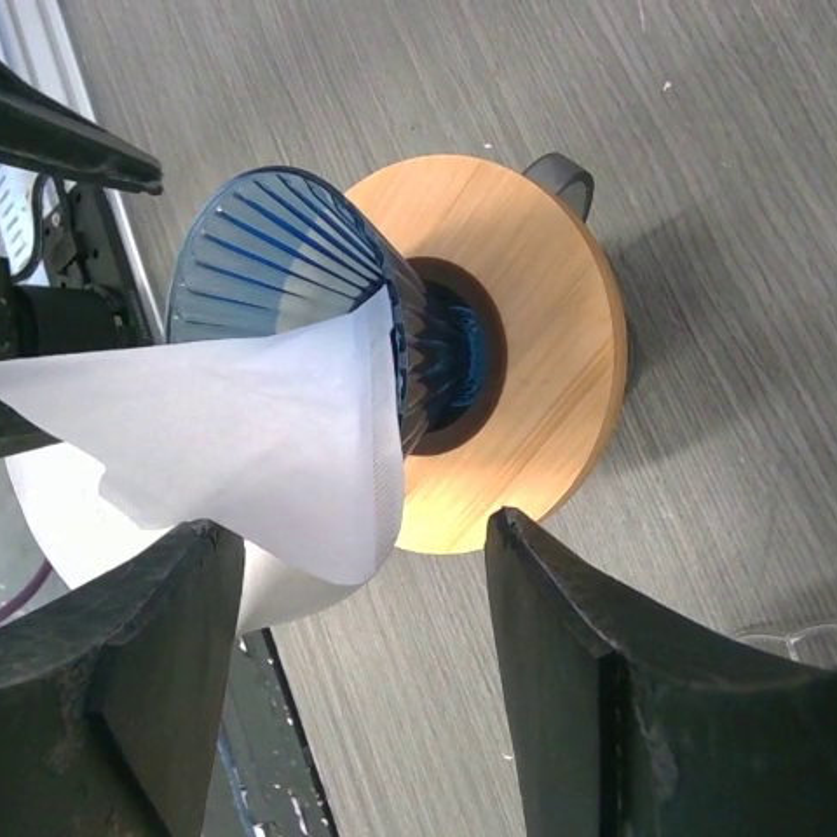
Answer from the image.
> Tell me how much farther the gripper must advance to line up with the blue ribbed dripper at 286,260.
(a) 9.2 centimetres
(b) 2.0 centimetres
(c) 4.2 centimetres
a
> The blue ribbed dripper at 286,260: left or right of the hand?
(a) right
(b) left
b
